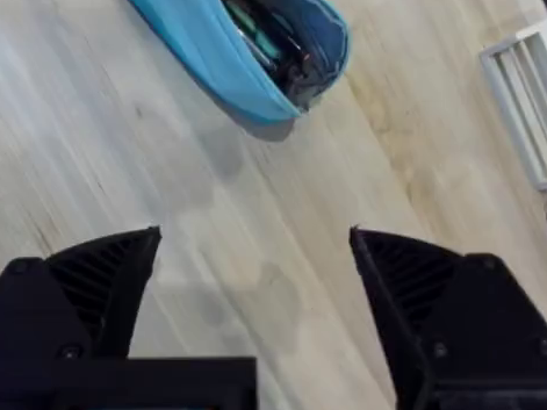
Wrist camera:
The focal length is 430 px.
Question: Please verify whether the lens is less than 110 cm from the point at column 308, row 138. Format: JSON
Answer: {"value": true}

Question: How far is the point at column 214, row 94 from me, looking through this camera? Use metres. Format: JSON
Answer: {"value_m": 0.409}

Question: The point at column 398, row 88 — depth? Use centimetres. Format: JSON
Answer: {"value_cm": 48.0}

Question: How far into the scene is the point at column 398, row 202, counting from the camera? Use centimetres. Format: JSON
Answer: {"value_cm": 47.0}

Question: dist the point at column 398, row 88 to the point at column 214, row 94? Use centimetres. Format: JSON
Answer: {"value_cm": 21.0}

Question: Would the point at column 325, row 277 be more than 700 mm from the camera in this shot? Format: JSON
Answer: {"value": false}

